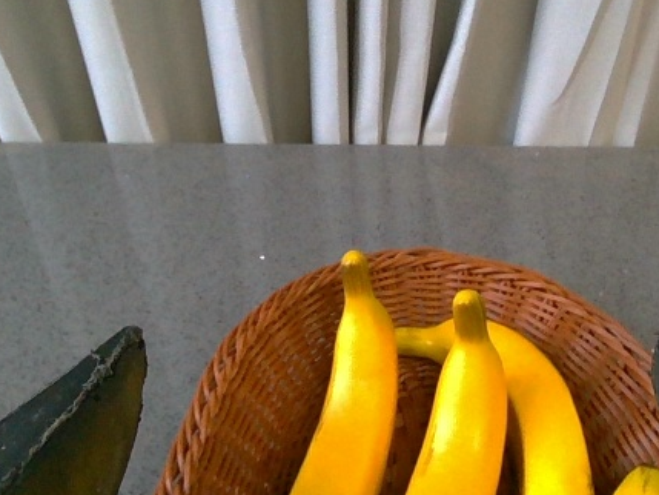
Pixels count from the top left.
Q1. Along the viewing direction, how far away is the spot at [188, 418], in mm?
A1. That's 306 millimeters.

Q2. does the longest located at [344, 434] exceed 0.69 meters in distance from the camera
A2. No

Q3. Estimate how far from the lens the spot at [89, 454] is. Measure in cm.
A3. About 8 centimeters.

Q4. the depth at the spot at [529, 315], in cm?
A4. 37 centimeters or so.

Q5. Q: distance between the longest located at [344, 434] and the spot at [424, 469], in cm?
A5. Close to 4 centimeters.

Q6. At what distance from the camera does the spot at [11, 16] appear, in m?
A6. It's about 0.64 meters away.

